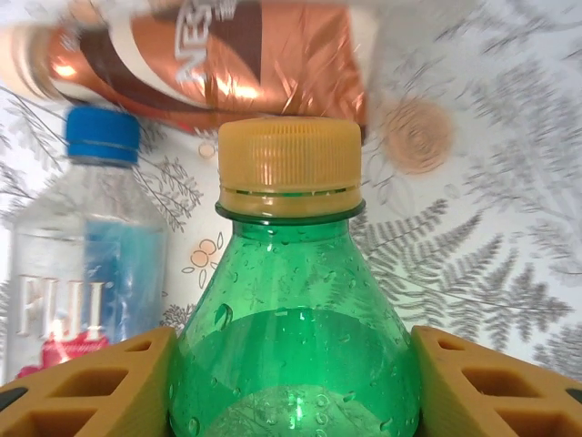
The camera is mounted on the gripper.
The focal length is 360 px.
### Toward which side of the frame must the yellow cap seen at 284,166 be moved to get to the blue-capped Fiji bottle seen at 89,238? Choose left or right.
(A) right (B) left
(B)

### Is the yellow cap seen at 284,166 too wide for the fingers, given they open to 3 centimetres?
(A) No (B) Yes
(A)

### With respect to the yellow cap seen at 284,166, does the green bottle seen at 294,348 appear down or up in the frame?
(A) up (B) down
(B)

### The blue-capped Fiji bottle seen at 89,238 is the goal: which vertical direction on screen gets the yellow cap seen at 284,166 there?
(A) down (B) up
(A)

### To get the green bottle seen at 294,348 over to the blue-capped Fiji bottle seen at 89,238, would it have to move closer to the camera or farther from the camera?
(A) farther (B) closer
(A)

### Is the yellow cap seen at 284,166 supposed to come closer to the camera or go farther from the camera to get to the blue-capped Fiji bottle seen at 89,238?
(A) farther (B) closer
(A)

### in the image, relative to the green bottle seen at 294,348, is the blue-capped Fiji bottle seen at 89,238 left or right?
(A) left (B) right
(A)

